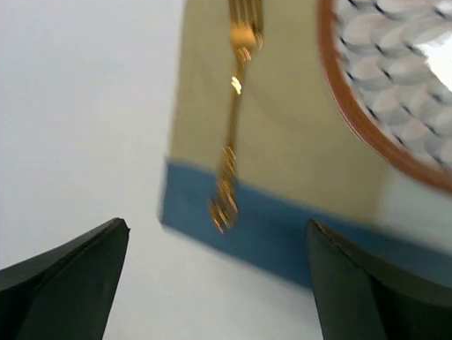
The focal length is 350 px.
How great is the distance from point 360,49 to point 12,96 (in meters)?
0.429

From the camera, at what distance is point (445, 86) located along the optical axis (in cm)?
19.0

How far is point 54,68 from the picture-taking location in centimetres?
39.3

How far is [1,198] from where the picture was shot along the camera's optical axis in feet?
1.634

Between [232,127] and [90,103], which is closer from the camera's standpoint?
[232,127]

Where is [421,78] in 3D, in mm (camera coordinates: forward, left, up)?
(196, -111, 52)

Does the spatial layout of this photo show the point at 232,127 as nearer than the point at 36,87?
Yes

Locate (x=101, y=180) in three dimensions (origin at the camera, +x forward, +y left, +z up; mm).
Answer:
(369, 133, -12)

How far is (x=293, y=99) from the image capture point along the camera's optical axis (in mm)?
242

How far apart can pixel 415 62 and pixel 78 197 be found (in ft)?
1.157

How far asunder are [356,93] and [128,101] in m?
0.217

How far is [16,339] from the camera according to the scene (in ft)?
0.237

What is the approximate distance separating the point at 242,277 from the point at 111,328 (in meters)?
0.204

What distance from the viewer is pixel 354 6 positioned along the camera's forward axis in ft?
0.662

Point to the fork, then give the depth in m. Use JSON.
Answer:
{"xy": [234, 105], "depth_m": 0.268}

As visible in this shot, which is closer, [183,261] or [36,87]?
[183,261]

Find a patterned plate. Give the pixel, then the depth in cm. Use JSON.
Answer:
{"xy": [424, 88], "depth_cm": 19.5}

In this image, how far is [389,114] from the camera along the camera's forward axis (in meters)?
0.197

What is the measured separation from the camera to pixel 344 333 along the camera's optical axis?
9.9 centimetres
